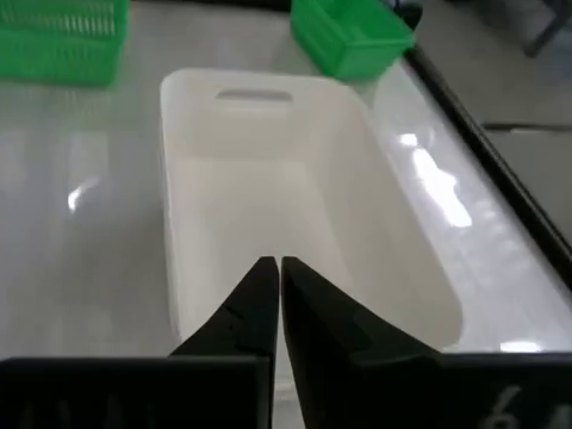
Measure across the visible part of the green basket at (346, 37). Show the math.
True size ≈ 15.3 cm
Edge pixels: (296, 39), (412, 39)
Apparent size = 412 − 296 = 116 px
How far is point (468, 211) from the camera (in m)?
0.42
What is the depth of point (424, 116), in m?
0.51
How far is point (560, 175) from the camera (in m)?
2.08
